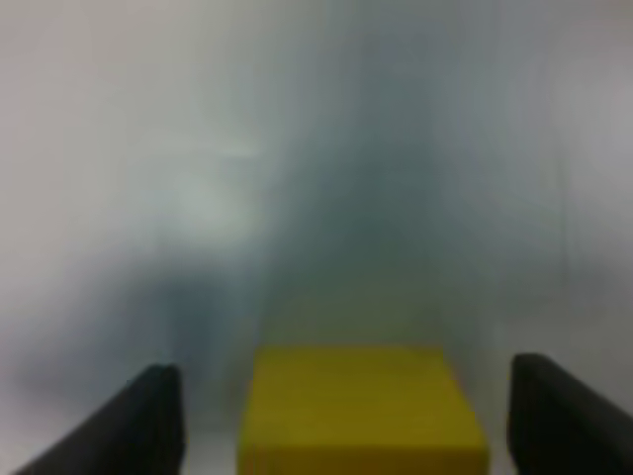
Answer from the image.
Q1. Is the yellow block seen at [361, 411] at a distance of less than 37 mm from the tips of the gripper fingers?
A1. Yep

